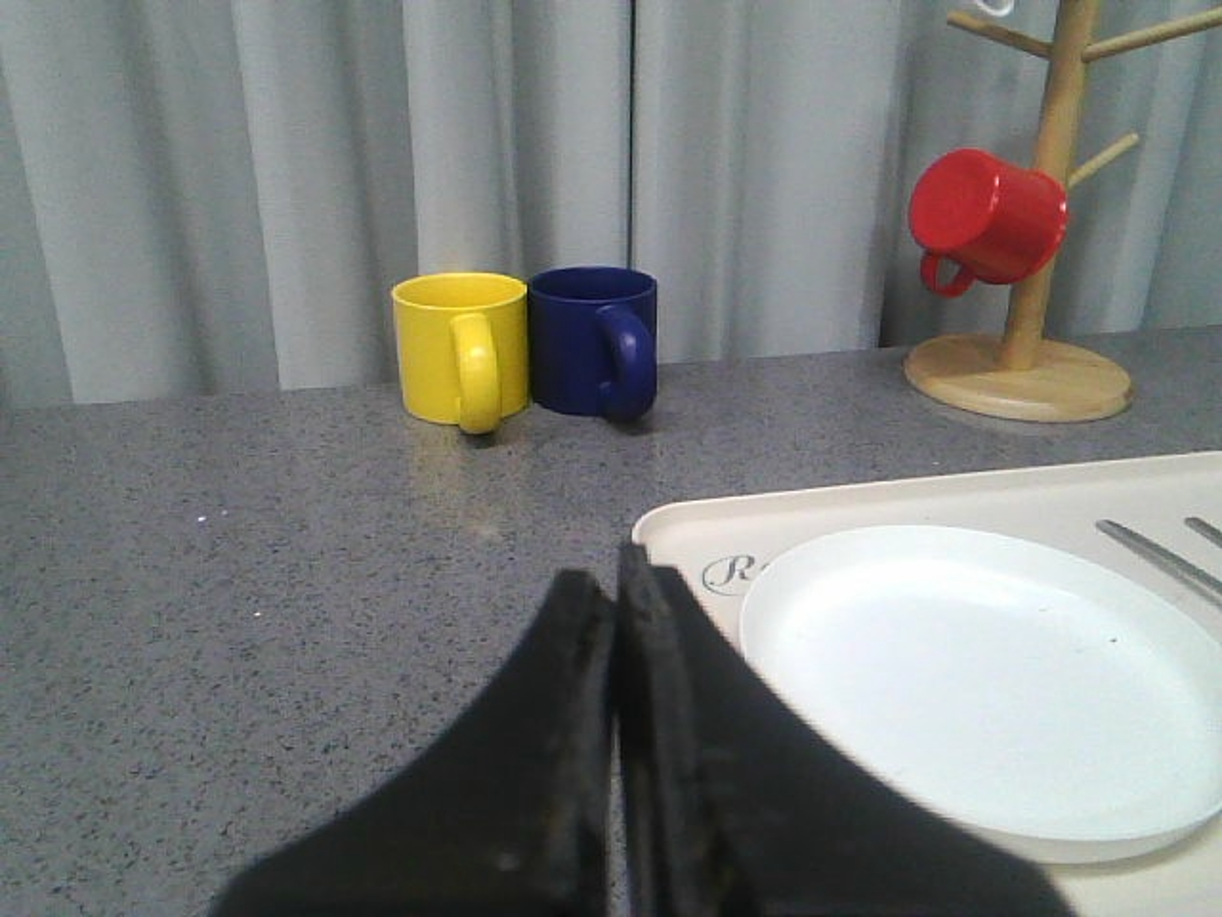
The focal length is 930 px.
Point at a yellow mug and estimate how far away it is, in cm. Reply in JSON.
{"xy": [461, 323], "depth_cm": 57.9}
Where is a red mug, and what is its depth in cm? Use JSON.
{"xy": [986, 214], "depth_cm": 55.4}
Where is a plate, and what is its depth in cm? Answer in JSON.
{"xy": [999, 677], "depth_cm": 37.9}
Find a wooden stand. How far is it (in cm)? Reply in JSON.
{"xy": [1024, 377], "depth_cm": 65.4}
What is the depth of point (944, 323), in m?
0.759
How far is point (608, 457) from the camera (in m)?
0.570
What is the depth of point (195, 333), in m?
0.677
